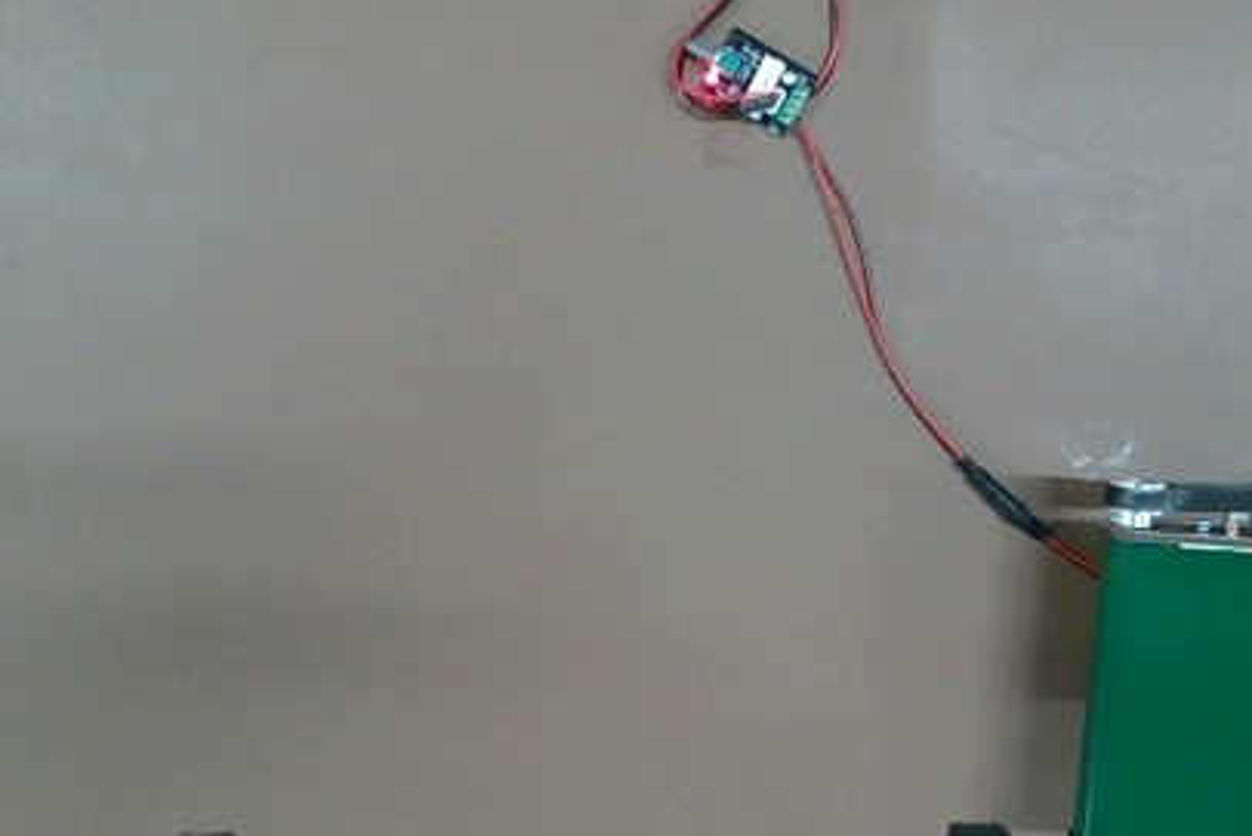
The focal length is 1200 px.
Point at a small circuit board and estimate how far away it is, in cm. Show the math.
Pixel: (744, 75)
Endpoints: (712, 55), (800, 107)
Apparent size = sqrt((800 - 712)^2 + (107 - 55)^2) = 102 px
True size: about 5.0 cm
Distance = focal length * true size / apparent size = 1200 * 5.0 / 102 = 58.8 cm
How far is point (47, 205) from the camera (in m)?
0.593
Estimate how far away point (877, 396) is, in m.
0.609
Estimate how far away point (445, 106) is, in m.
0.592
